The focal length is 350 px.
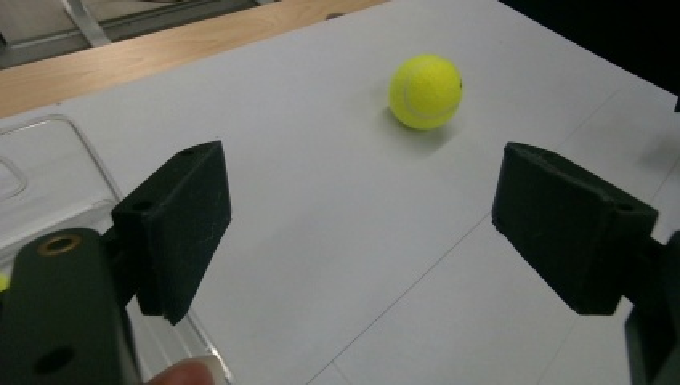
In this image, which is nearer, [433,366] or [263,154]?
[433,366]

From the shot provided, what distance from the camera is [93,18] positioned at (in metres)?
1.487

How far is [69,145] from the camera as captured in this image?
0.874 feet

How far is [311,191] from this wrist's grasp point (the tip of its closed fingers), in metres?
0.166

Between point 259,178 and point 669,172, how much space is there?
16.38 inches

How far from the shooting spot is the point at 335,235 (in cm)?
25.2

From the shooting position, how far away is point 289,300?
0.218 metres

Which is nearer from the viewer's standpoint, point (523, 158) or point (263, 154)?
point (523, 158)

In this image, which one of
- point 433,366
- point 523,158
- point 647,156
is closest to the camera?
point 523,158

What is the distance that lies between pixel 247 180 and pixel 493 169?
0.718 feet

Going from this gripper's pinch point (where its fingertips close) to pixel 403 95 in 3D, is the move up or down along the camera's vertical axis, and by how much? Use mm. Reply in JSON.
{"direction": "up", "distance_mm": 80}

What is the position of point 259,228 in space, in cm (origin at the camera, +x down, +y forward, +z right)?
(2.5, 24.5, -5.7)

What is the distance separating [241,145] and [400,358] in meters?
0.201

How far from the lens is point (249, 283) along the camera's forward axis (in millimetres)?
221

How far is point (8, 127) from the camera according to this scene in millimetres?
268

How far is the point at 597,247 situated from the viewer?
71mm

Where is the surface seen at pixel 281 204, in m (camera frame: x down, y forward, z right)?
(0.009, 0.260, -0.044)

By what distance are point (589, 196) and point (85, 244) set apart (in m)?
0.102

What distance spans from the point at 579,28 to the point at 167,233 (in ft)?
2.601

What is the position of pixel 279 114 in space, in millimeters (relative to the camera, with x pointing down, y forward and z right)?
(-71, 319, -55)

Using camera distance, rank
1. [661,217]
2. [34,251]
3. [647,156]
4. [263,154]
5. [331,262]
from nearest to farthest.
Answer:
[34,251] → [331,262] → [263,154] → [661,217] → [647,156]

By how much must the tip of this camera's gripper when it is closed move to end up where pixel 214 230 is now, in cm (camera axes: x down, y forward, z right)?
(1.5, -1.4, -3.9)

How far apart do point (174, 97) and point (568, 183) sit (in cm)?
32.2

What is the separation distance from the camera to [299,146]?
0.979ft

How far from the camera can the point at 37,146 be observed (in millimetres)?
261

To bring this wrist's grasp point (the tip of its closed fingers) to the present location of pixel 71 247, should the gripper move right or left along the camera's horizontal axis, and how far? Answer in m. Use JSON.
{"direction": "left", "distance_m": 0.056}

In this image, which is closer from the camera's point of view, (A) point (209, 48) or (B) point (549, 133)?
(B) point (549, 133)
